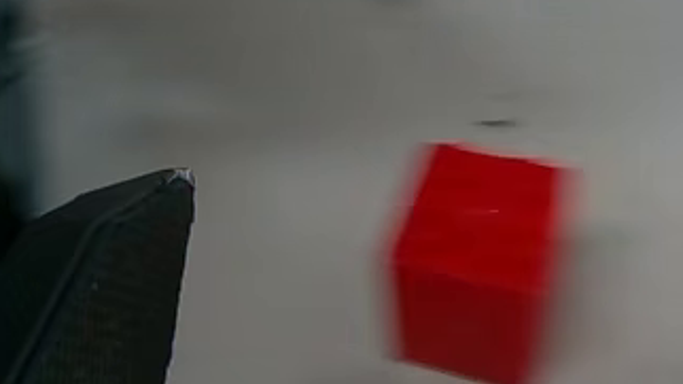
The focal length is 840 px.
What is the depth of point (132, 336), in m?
0.08
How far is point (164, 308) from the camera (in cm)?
9.0
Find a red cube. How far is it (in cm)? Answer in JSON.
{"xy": [474, 259], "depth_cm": 14.7}
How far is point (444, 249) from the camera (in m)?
0.15
